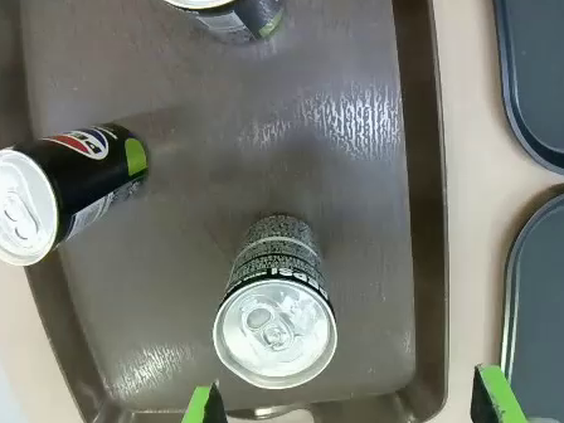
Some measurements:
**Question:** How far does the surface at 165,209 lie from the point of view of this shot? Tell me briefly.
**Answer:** Around 29.8 cm.

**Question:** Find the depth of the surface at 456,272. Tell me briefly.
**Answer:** Approximately 30.2 cm.

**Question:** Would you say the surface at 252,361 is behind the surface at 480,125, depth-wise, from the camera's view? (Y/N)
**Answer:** N

